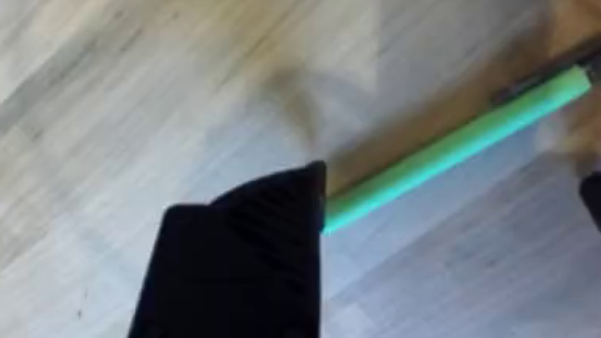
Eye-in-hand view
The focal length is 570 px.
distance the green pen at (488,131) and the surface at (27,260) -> 18.5 centimetres
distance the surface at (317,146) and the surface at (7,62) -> 11.5 centimetres
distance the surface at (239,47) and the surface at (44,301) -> 13.4 centimetres
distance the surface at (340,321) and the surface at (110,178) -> 10.6 centimetres
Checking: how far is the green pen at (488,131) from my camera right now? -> 19.3 centimetres
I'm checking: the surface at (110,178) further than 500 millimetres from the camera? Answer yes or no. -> no
